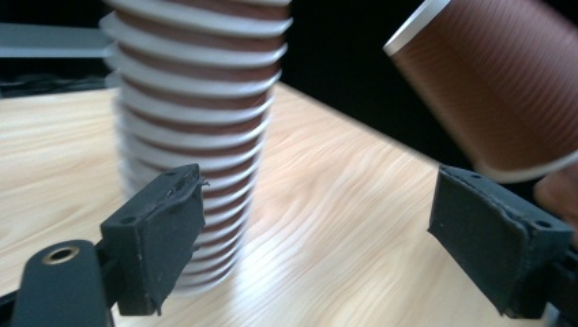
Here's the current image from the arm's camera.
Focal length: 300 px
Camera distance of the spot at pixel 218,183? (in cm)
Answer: That's 17.1 cm.
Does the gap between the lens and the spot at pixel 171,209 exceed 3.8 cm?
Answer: yes
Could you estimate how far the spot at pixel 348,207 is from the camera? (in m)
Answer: The spot at pixel 348,207 sits about 0.349 m away.
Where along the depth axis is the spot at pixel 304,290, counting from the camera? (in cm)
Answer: That's 24.4 cm.
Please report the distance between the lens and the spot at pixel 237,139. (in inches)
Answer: Maybe 6.3 in.
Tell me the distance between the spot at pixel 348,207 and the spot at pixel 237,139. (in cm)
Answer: I get 22.2 cm.
